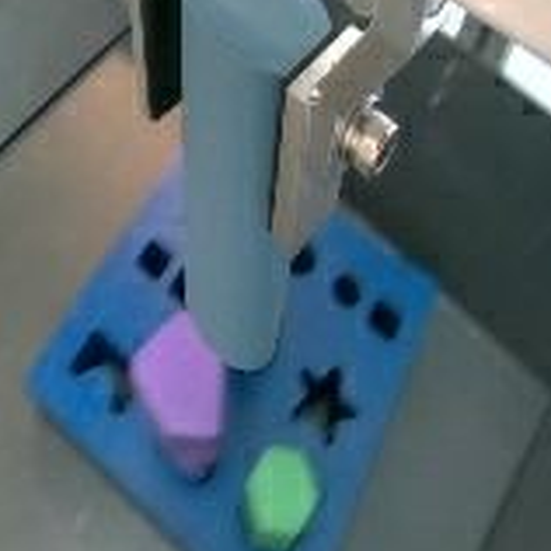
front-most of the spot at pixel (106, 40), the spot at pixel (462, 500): The spot at pixel (462, 500)
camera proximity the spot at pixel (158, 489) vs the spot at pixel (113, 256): The spot at pixel (158, 489)
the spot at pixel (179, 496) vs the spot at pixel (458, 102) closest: The spot at pixel (179, 496)
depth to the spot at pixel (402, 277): 17.6 in
